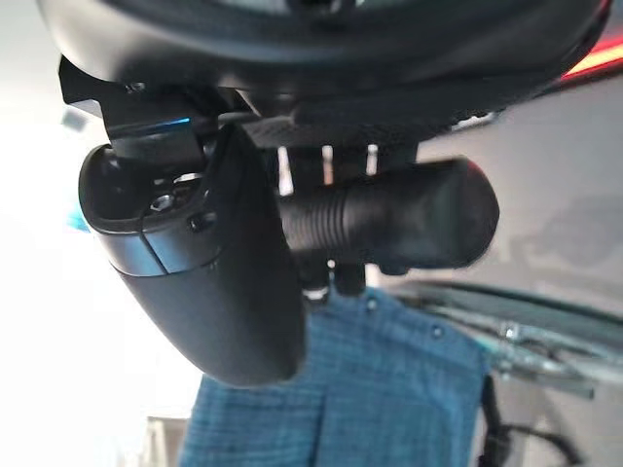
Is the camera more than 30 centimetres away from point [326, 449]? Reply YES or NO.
NO
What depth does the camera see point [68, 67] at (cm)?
5.2
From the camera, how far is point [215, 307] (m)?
0.064
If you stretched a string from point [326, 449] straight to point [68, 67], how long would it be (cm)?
22.0
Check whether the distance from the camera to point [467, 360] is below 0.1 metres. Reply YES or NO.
NO
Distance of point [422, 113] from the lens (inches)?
2.2
